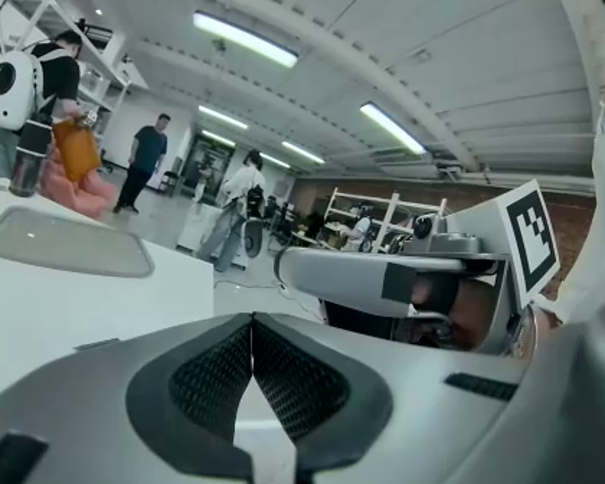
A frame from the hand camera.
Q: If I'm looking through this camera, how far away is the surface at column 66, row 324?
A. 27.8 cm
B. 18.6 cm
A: B.
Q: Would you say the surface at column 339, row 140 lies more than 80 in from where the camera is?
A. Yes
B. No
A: A.
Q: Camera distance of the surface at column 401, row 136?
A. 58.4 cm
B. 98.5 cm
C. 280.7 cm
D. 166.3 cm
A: C.
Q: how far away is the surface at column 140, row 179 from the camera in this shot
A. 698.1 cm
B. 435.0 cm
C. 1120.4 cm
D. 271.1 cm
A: D.
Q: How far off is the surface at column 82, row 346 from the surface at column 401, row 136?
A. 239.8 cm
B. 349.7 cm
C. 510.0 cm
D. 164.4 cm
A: B.
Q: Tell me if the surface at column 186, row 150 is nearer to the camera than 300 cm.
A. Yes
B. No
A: B.
